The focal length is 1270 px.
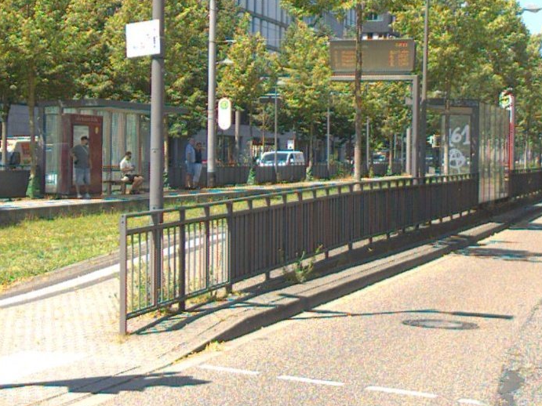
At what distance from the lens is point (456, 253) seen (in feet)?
72.0

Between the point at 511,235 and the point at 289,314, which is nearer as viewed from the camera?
the point at 289,314

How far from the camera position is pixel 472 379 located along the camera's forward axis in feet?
32.2

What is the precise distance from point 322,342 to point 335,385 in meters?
2.33

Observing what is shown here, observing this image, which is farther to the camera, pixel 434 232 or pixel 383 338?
pixel 434 232

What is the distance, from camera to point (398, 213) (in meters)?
20.9

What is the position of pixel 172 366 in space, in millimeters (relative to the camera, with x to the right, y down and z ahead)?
(-776, 1222, 9964)

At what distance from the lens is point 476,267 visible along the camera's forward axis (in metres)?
20.9

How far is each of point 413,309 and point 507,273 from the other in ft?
19.1

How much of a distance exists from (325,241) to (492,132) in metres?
17.1

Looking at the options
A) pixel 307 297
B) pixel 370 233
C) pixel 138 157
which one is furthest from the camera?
pixel 138 157

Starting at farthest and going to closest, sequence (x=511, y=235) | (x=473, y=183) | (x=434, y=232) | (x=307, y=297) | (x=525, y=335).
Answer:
1. (x=473, y=183)
2. (x=511, y=235)
3. (x=434, y=232)
4. (x=307, y=297)
5. (x=525, y=335)

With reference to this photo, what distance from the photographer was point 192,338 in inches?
439

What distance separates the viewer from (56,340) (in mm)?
11014

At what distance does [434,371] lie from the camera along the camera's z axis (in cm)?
1014

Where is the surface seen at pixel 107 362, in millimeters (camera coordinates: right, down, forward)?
(-1291, 1199, 9987)

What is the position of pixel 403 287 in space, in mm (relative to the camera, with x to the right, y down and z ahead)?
(1752, 1060, 16986)

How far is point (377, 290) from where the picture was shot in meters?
16.3

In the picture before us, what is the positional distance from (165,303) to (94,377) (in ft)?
9.49

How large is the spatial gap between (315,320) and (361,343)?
1.71m

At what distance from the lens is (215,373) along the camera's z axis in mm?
9672

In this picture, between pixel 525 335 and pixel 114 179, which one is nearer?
pixel 525 335

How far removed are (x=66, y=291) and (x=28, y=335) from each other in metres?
3.66
